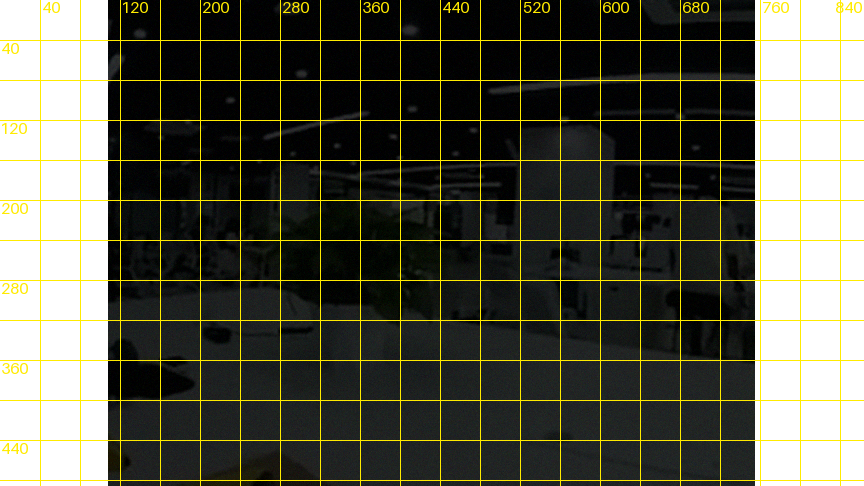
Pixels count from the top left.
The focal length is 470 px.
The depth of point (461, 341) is 1.10 meters.
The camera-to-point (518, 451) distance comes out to 0.52 meters.
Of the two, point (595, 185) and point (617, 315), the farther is point (595, 185).
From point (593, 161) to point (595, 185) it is 0.29 meters.
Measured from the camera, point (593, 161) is 5.23 meters away.
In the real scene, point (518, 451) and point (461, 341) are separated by 0.58 meters, point to point.
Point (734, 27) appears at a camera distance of 2.66 meters.
